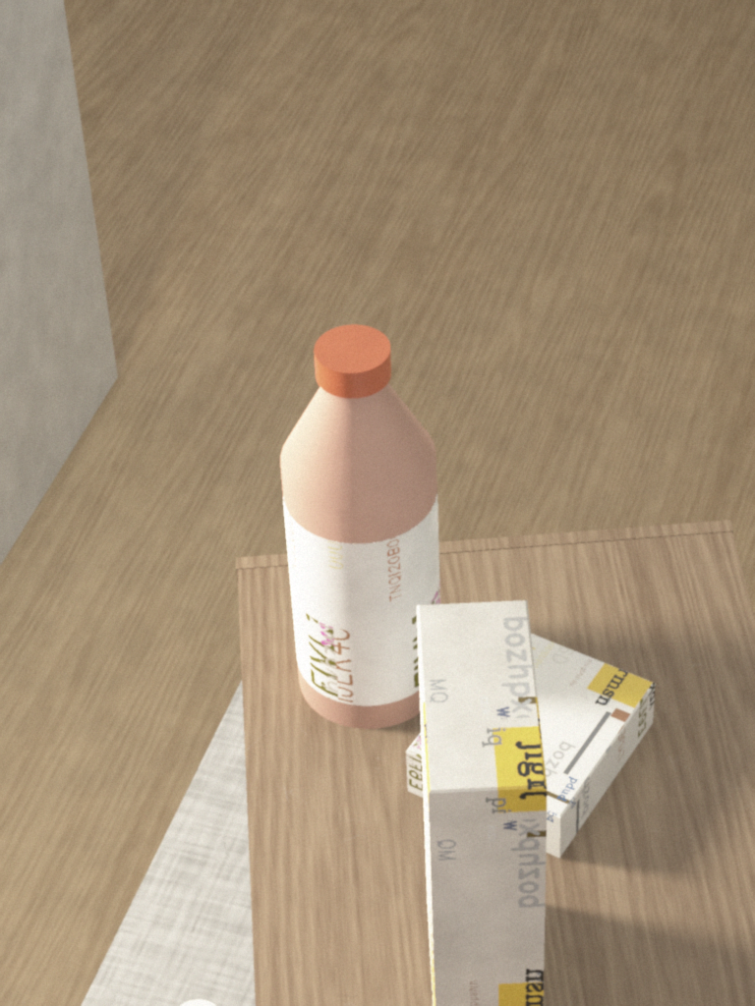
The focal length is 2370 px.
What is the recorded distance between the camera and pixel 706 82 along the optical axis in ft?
13.129

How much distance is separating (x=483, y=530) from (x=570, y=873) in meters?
2.247

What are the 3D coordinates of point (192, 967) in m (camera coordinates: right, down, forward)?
(-0.124, 0.310, 1.583)

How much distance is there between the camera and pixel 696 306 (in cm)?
355.9

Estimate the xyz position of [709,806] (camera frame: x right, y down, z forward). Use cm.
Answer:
(13.9, 12.7, 99.8)

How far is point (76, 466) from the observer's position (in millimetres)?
3345

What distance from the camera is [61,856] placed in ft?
9.294

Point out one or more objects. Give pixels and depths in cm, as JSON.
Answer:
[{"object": "bottle", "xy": [360, 535], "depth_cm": 95.7}]

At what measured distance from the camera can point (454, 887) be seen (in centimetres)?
81.8

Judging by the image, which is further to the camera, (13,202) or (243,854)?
(13,202)

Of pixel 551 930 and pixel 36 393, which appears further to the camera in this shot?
pixel 36 393

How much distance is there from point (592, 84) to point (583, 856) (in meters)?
3.156

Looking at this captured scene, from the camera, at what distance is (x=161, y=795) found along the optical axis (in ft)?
9.503

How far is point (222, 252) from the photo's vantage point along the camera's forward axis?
3699 mm

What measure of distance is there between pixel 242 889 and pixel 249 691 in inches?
23.74

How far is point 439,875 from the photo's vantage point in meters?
0.813

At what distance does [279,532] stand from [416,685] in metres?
2.207

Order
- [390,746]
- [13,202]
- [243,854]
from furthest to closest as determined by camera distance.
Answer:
1. [13,202]
2. [243,854]
3. [390,746]
